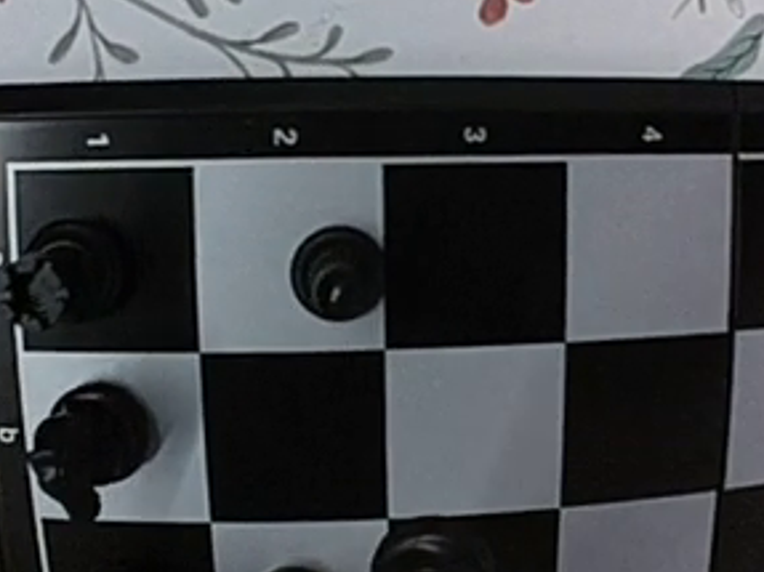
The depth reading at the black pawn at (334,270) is 14 centimetres.
